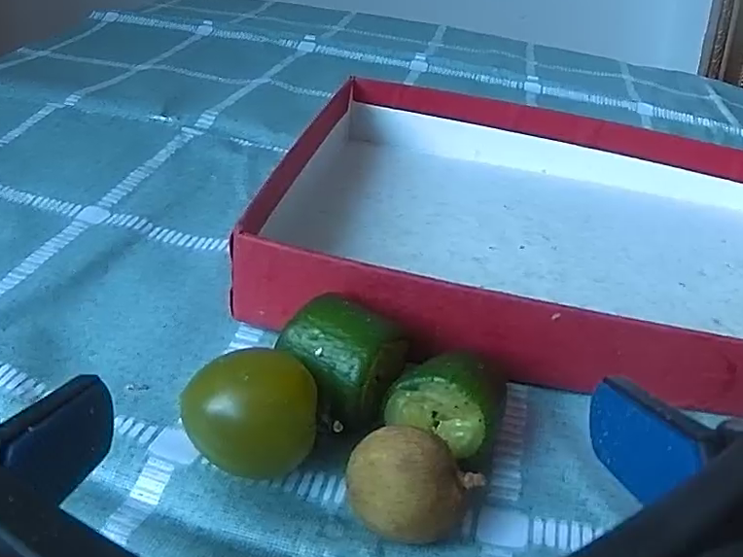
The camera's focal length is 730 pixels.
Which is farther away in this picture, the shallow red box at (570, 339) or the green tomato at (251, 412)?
The shallow red box lies farther out.
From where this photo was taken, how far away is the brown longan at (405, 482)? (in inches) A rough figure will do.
Looks like 6 in.
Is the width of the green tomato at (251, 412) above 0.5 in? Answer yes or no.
yes
